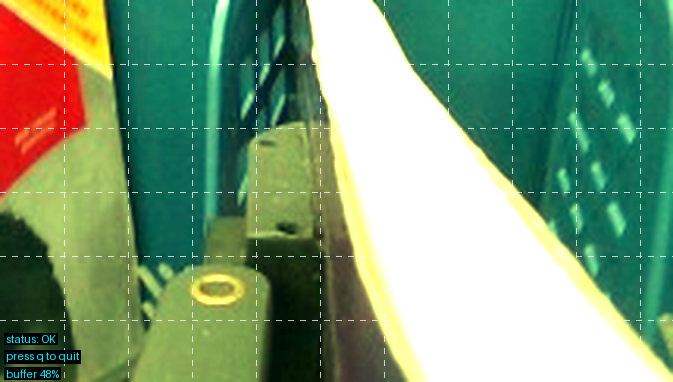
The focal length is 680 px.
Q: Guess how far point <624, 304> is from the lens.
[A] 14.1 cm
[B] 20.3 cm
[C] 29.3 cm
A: A
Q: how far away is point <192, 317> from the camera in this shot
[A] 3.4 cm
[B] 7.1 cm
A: B
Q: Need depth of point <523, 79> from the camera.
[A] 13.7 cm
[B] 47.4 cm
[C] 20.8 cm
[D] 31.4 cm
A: C
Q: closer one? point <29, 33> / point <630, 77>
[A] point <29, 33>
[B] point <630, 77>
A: B
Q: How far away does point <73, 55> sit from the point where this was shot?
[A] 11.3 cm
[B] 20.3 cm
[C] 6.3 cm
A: B
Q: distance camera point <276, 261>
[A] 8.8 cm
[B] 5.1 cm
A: A
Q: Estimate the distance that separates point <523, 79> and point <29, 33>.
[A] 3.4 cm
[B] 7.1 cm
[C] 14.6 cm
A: C
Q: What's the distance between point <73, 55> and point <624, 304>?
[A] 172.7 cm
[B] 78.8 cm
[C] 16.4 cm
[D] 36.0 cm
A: C
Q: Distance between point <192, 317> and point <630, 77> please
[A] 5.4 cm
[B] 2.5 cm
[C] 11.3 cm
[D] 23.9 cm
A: C
